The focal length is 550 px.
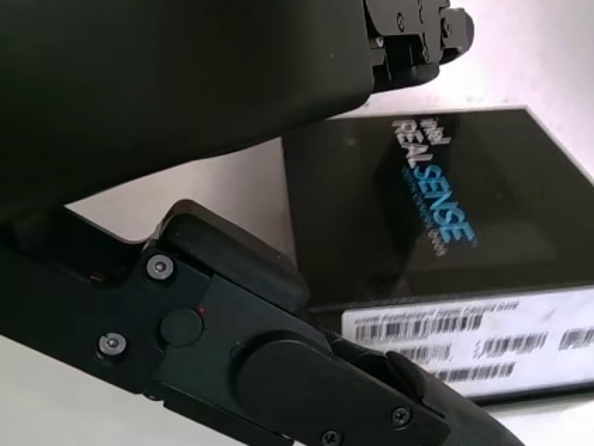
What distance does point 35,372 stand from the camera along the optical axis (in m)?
0.199

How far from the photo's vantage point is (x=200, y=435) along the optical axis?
7.47 inches

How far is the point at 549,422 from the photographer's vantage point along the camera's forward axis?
190 millimetres

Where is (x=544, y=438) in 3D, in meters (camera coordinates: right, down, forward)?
(0.086, 0.075, 0.188)

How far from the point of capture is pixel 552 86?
0.256 metres

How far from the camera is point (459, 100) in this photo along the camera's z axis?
25.3 centimetres

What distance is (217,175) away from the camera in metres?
0.233

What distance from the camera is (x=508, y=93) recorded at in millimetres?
255

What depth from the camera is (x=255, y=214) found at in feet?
0.738

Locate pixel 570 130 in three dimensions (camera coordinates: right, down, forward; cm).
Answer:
(12.5, -4.2, 24.5)

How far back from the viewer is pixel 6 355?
202 millimetres

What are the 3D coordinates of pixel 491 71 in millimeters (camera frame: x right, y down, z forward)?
(94, -73, 261)
